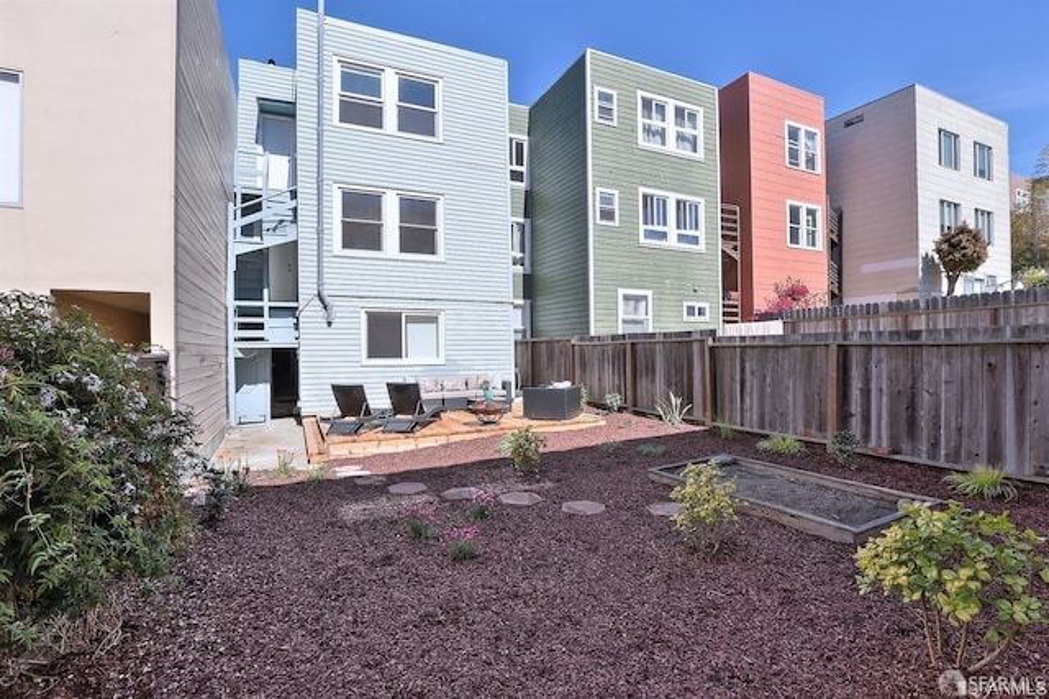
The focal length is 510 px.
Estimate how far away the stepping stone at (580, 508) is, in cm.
460.5
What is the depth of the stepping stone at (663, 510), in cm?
448.6
